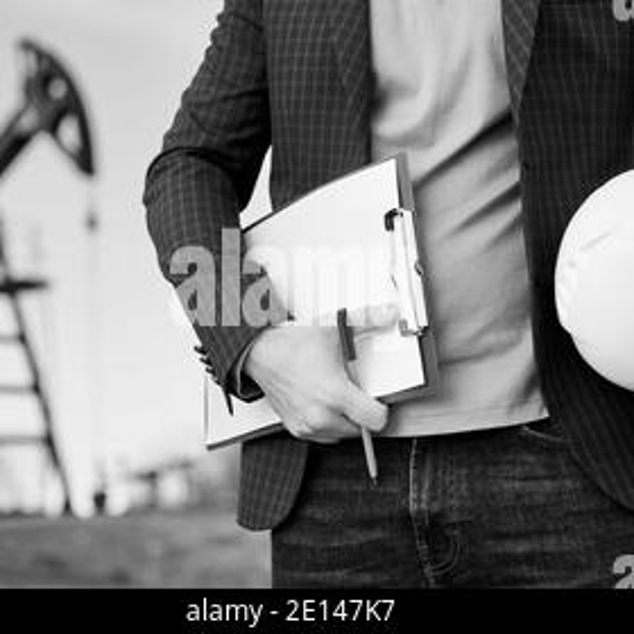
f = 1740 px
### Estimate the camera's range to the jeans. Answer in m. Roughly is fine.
Looking through the camera, the jeans is about 1.5 metres away.

